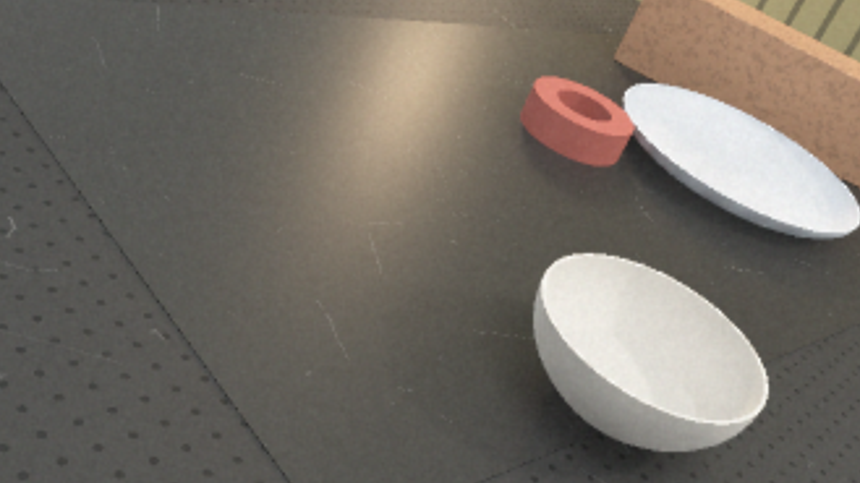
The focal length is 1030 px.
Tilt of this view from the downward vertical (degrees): 60 deg
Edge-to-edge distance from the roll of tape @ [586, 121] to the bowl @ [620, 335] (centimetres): 14.6 cm
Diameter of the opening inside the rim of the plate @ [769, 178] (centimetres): 15.1 cm
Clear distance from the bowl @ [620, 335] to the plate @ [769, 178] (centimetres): 15.2 cm
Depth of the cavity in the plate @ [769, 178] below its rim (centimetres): 1.4 cm
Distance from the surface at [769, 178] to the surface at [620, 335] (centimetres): 26.8 cm
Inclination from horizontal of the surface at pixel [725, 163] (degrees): 0 deg
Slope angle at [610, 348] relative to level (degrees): 1 deg
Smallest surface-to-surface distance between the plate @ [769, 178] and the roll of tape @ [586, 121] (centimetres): 0.5 cm
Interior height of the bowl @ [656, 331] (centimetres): 2.5 cm
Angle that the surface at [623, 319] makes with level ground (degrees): 50 deg
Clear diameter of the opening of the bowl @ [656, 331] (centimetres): 8.2 cm
